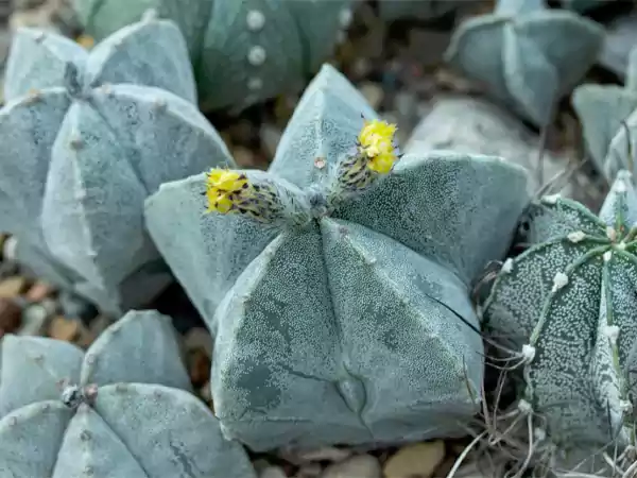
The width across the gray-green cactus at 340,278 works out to 110 millimeters.
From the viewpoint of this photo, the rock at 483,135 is 578 millimeters away.
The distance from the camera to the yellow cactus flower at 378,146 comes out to 417 millimeters.
